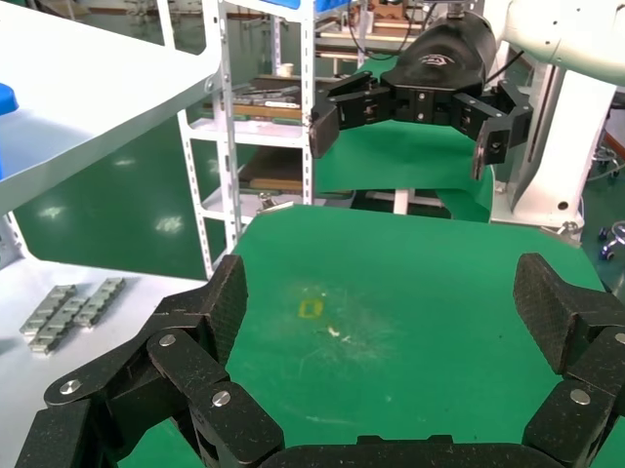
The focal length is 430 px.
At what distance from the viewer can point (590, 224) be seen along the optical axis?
100.28 inches

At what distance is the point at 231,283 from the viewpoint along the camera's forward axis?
14.2cm

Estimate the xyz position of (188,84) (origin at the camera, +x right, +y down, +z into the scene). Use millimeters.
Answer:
(-147, -181, 529)

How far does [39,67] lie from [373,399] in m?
0.556

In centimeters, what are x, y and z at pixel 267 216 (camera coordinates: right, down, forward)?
(-8.0, -3.1, 78.1)

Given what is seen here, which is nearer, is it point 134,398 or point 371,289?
point 134,398

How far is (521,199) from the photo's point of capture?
6.364 ft

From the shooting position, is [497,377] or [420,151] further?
[420,151]

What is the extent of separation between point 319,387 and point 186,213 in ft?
7.266

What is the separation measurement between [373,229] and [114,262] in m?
1.783

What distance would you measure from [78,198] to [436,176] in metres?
2.212

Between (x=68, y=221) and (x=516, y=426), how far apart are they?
256.9 cm

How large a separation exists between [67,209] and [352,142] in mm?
1954

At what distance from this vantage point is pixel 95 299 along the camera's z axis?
73.7 centimetres

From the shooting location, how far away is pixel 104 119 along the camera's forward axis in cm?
43.8

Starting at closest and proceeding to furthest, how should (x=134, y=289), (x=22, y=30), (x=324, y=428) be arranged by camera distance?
(x=324, y=428), (x=22, y=30), (x=134, y=289)

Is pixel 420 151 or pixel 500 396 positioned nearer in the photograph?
pixel 500 396

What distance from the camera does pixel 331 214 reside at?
0.791 m

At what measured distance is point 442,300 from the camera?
1.955 ft

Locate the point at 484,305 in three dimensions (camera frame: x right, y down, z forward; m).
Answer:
(0.248, 0.103, 0.588)

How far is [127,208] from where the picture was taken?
8.460 feet

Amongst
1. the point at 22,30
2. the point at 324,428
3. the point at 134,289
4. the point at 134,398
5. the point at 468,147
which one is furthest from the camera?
the point at 468,147

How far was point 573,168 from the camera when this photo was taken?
178.6cm
